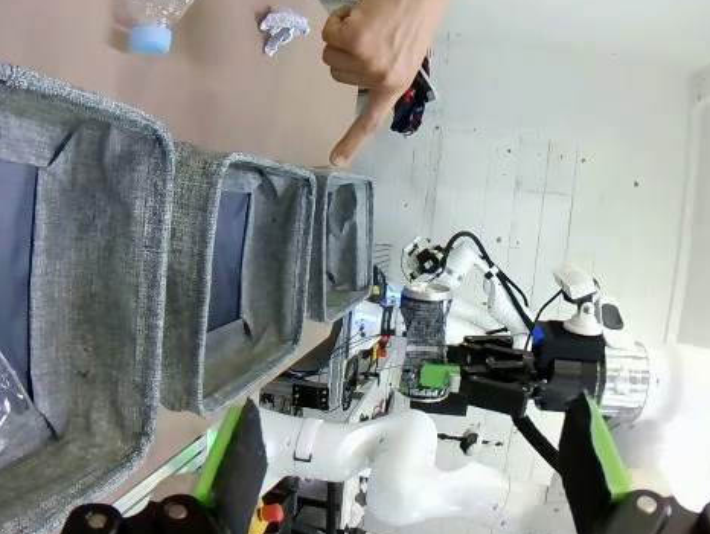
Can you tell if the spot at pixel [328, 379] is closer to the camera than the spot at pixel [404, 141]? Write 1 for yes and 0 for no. 1
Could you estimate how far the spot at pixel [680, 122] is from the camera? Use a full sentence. Along the camera's viewing axis, the spot at pixel [680, 122] is 3.43 meters out.
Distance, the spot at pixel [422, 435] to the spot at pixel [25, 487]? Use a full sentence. The actual distance between the spot at pixel [422, 435] and the spot at pixel [25, 487] is close to 0.79 meters.
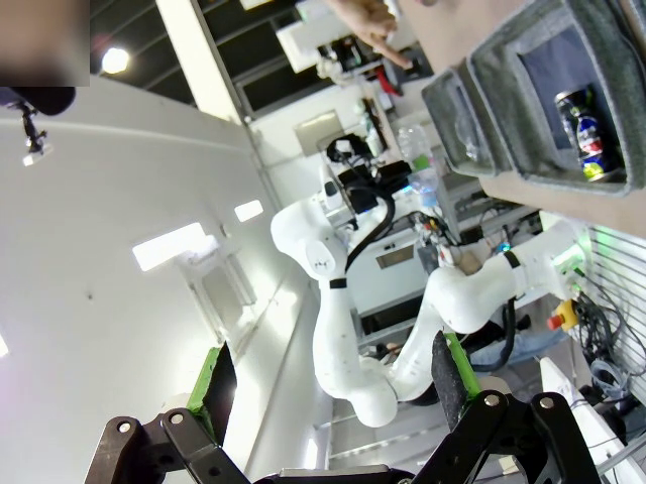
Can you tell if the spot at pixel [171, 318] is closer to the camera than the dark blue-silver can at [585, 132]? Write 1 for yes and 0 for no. 0
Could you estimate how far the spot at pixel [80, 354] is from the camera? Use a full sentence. Along the camera's viewing axis, the spot at pixel [80, 354] is 1.54 meters out.
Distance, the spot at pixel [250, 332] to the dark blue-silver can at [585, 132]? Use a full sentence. The actual distance between the spot at pixel [250, 332] and the dark blue-silver can at [585, 132] is close to 3.30 meters.
